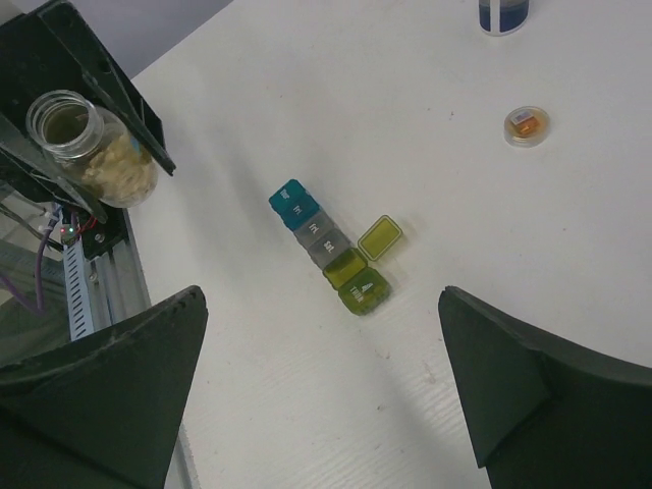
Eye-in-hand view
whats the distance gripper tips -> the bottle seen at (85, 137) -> 6.8 inches.
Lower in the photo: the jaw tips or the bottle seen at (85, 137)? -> The jaw tips.
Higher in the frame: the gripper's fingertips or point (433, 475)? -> The gripper's fingertips.
